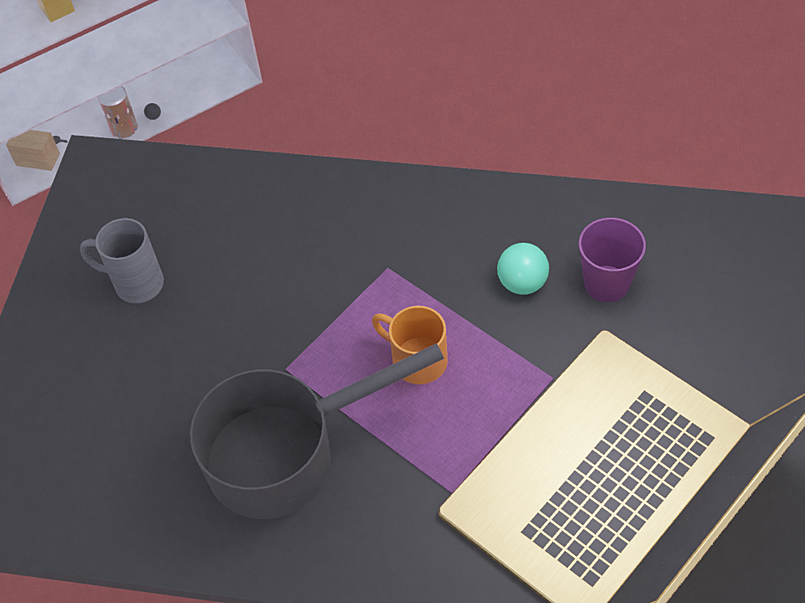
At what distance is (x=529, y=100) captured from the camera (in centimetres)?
294.9

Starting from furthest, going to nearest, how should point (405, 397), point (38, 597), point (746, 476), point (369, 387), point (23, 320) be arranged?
point (38, 597), point (23, 320), point (405, 397), point (369, 387), point (746, 476)

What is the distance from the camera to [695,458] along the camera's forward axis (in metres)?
1.599

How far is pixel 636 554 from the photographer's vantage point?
153.3 centimetres

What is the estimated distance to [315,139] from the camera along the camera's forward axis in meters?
2.920

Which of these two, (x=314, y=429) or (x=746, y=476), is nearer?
(x=746, y=476)

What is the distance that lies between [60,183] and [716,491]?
1.087 m

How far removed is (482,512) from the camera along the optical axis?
157.5 centimetres

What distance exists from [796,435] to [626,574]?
0.921 feet

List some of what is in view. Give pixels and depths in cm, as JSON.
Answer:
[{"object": "laptop", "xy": [615, 480], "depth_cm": 158.9}, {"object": "pot", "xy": [276, 435], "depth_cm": 166.2}]

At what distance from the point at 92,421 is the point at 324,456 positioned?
341 millimetres

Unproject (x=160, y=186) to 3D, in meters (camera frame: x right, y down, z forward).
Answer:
(-0.371, -0.177, 1.916)

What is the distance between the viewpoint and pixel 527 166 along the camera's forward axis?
2839mm

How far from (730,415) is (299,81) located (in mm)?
1694

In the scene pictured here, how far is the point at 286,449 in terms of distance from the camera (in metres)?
1.650

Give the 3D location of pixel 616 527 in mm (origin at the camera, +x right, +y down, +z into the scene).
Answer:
(266, 281, 1553)

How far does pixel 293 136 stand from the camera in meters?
2.928

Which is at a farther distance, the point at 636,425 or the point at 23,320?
the point at 23,320
